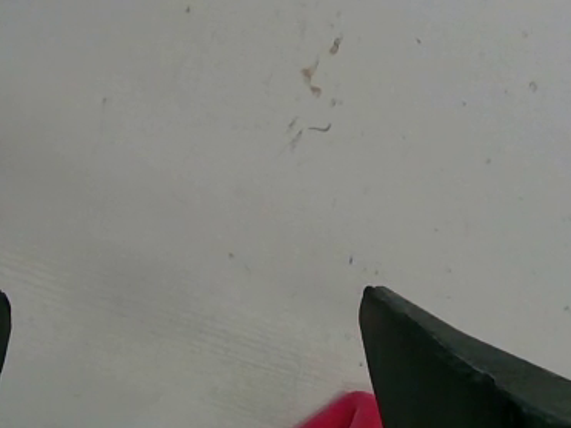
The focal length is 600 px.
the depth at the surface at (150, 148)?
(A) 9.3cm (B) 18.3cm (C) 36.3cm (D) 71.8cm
C
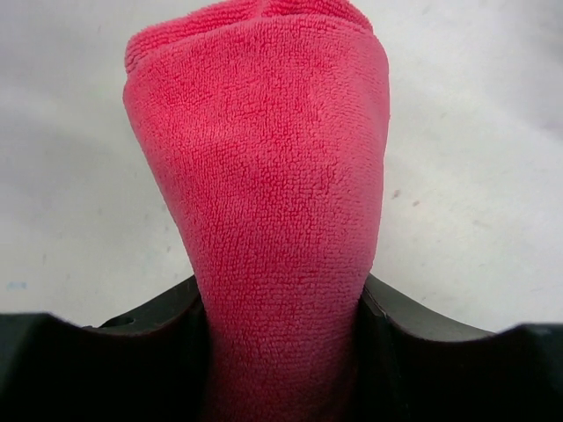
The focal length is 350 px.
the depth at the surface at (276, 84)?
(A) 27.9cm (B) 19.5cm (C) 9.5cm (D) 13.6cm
C
